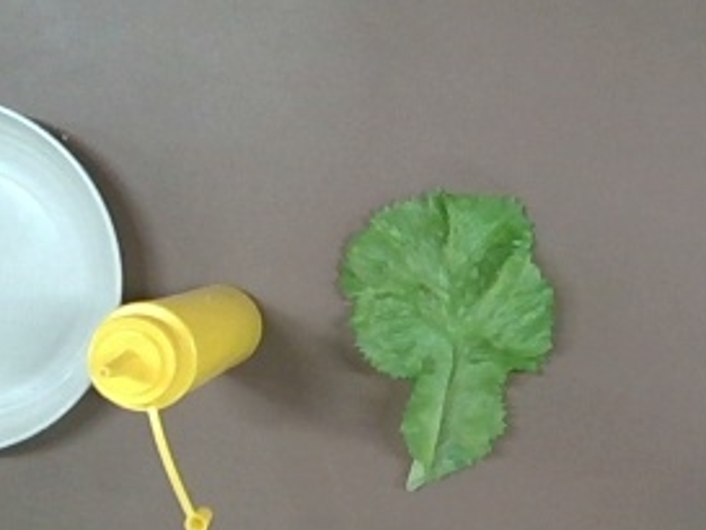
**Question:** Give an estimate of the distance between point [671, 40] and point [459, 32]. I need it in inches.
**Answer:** 4.7

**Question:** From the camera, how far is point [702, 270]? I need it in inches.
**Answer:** 21.6

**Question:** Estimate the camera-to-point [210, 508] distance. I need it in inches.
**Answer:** 23.5

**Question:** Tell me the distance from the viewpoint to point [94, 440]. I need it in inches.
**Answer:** 23.8

